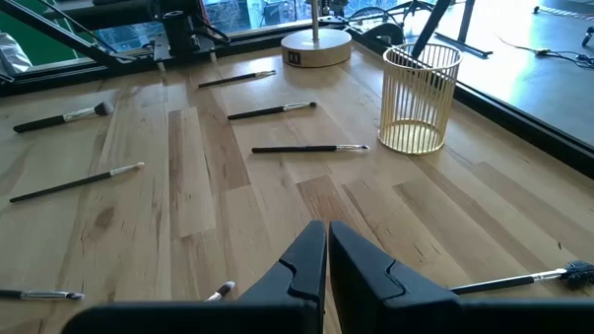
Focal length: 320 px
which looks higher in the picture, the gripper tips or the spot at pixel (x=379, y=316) the gripper tips
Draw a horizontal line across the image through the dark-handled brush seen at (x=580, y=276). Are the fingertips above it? yes
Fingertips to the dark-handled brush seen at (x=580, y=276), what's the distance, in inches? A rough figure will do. 9
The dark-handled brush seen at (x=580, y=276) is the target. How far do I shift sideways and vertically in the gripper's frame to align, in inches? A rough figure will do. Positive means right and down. (8, 4)
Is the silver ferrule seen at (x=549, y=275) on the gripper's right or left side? right
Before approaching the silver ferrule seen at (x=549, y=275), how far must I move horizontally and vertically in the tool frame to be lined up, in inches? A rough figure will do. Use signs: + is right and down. (7, 4)
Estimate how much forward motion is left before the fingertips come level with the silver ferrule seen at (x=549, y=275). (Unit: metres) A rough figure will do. 0.10
